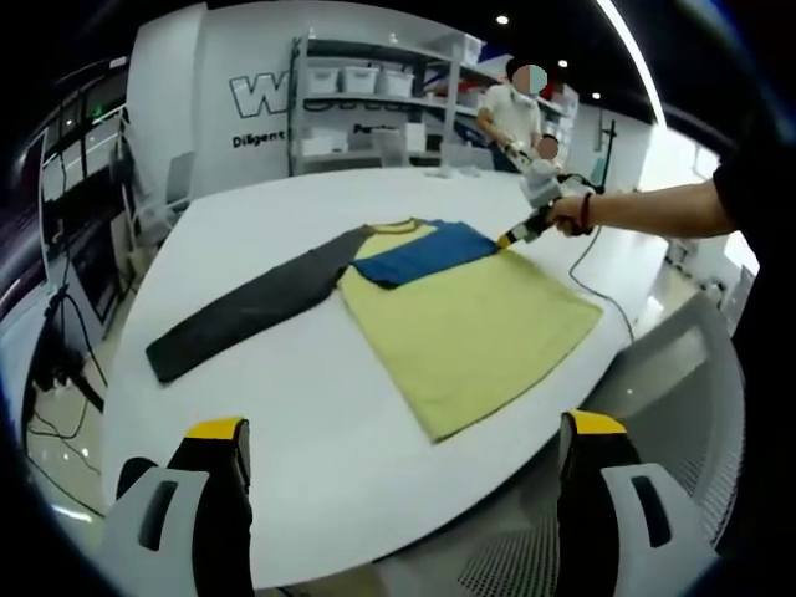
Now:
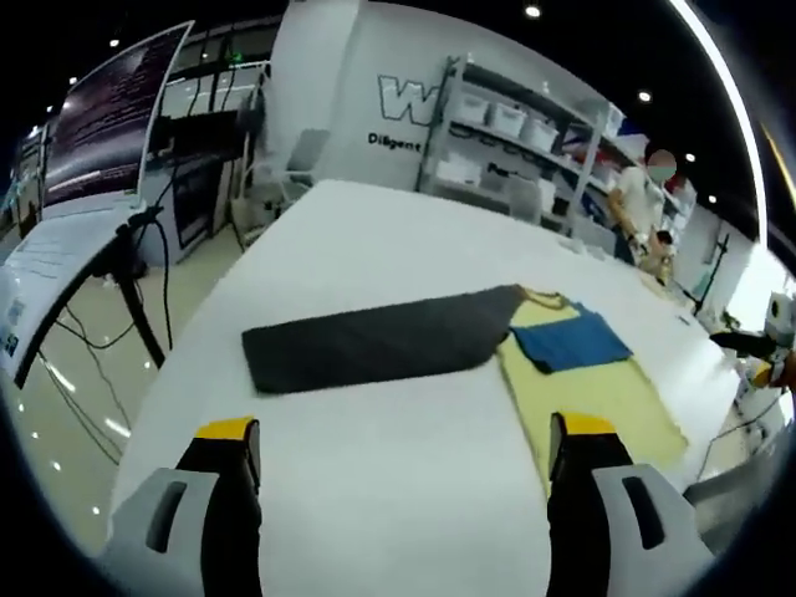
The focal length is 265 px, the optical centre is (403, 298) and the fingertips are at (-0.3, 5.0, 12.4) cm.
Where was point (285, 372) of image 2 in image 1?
[177, 361]
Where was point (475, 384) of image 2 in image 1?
[319, 318]
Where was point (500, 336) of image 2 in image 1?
[338, 272]
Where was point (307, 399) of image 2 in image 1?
[194, 374]
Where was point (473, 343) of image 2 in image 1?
[314, 287]
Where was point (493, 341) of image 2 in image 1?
[332, 279]
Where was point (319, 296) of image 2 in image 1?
[194, 298]
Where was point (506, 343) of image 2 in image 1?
[346, 276]
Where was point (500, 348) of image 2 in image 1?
[339, 282]
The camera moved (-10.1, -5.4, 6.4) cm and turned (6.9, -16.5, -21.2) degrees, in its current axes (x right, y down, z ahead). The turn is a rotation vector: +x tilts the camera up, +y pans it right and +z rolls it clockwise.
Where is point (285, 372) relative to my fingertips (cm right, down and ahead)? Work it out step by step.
In image 1: (177, 361)
Lens distortion: too large to triangulate
Estimated depth ≈ 22.3 cm
Right of the camera ≈ -11.1 cm
Down from the camera ≈ 7.0 cm
Offset = (right, down, depth) − fingertips = (-11.1, 7.0, 22.3) − (-0.3, 5.0, 12.4) = (-10.8, 2.0, 9.9) cm
Between the fingers? no
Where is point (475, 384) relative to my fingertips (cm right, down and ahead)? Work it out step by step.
In image 1: (319, 318)
Lens distortion: too large to triangulate
Estimated depth ≈ 26.9 cm
Right of the camera ≈ 7.8 cm
Down from the camera ≈ 9.4 cm
Offset = (right, down, depth) − fingertips = (7.8, 9.4, 26.9) − (-0.3, 5.0, 12.4) = (8.1, 4.4, 14.5) cm
Between the fingers? no
